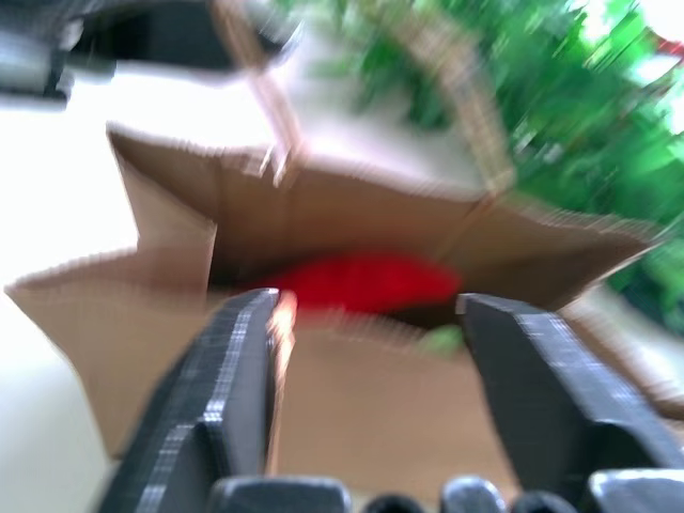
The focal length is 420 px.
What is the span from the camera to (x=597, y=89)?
363mm

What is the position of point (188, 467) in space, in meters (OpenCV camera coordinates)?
(-0.021, 0.030, 0.059)

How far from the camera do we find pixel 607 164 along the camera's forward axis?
34.8 cm

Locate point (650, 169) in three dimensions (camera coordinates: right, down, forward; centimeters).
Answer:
(25.4, -7.0, 33.8)

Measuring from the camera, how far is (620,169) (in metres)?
0.343

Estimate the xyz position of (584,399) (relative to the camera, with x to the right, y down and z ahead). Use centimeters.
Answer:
(3.6, 2.1, 6.2)

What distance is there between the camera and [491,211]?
0.185 metres

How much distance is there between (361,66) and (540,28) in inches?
6.90

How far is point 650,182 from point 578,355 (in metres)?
0.352

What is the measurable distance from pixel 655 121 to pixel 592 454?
410 millimetres

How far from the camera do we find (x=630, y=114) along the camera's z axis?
36.1 cm

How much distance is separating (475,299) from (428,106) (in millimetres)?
368

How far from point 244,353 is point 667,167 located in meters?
0.397

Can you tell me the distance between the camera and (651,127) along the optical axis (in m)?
0.357

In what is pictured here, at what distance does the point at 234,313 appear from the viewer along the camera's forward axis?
0.253 feet

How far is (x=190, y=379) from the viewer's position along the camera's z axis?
63 millimetres

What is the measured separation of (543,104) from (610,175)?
0.088 m

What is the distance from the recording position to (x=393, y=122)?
1.469 feet
